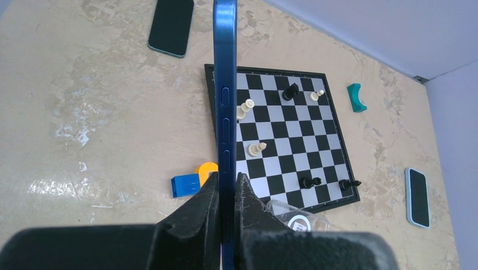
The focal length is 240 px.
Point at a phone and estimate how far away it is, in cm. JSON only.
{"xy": [173, 13], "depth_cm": 48.2}
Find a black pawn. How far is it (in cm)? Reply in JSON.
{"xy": [291, 92], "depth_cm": 51.0}
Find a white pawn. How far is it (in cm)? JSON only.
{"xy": [246, 106], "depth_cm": 41.8}
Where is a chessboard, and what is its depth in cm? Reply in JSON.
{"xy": [294, 125], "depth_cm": 51.6}
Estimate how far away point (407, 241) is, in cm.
59.8
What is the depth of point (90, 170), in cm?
35.3
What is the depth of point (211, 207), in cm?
9.1
